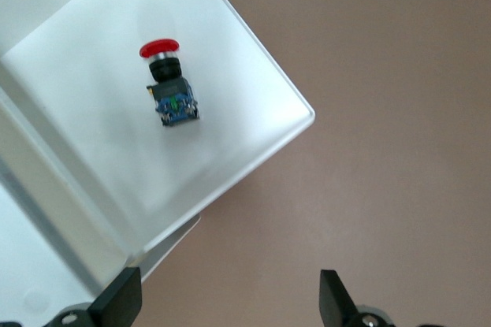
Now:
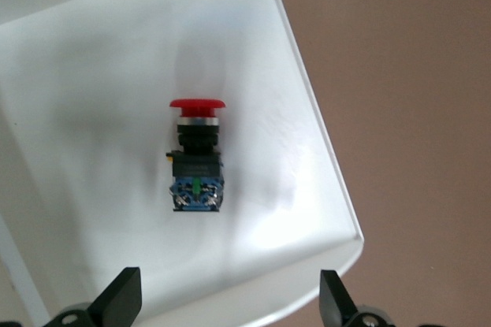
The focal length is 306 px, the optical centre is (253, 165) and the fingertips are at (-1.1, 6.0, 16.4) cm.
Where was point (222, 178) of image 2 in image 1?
[192, 94]
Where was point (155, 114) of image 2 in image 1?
[135, 68]
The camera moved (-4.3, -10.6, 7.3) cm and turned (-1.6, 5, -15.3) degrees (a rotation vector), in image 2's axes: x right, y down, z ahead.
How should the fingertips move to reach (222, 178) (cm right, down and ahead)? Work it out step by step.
Same point in image 1: (192, 94)
Lens distortion: small
Corrected for the turn = (192, 94) rotated by (1.6, -5, 15.3) degrees = (186, 66)
Parallax in y = 66 - 178 = -112 px
Pixels from centre = 66 - 165 = -99 px
Depth = (focal length · move down - pixels from centre · move ahead) / parallax = (306 · (-10.6) - (-99) · 7.3) / (-112) = (-3243.6 - (-722.7)) / (-112) = -2520.9 / (-112) = 22.5 cm
Right of the camera = (x - centre x) · depth / focal length = (222 - 253) · 22.5 / 306 = -2.3 cm
Down from the camera = (y - centre y) · depth / focal length = (178 - 165) · 22.5 / 306 = 1.0 cm
Offset = (right, down, depth) - fingertips = (-2.3, 1.0, 22.5) - (-1.1, 6.0, 16.4) = (-1.2, -5.0, 6.1) cm
Would closing now pinch that exact spot? no
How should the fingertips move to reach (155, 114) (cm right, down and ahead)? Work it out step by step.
Same point in image 1: (135, 68)
Lens distortion: small
Corrected for the turn = (135, 68) rotated by (1.6, -5, 15.3) degrees = (135, 22)
Parallax in y = 22 - 114 = -92 px
Pixels from centre = 22 - 165 = -143 px
Depth = (focal length · move down - pixels from centre · move ahead) / parallax = (306 · (-10.6) - (-143) · 7.3) / (-92) = (-3243.6 - (-1043.9)) / (-92) = -2199.7 / (-92) = 23.9 cm
Right of the camera = (x - centre x) · depth / focal length = (155 - 253) · 23.9 / 306 = -7.7 cm
Down from the camera = (y - centre y) · depth / focal length = (114 - 165) · 23.9 / 306 = -4.0 cm
Offset = (right, down, depth) - fingertips = (-7.7, -4.0, 23.9) - (-1.1, 6.0, 16.4) = (-6.6, -10.0, 7.5) cm
Would closing now pinch that exact spot? no
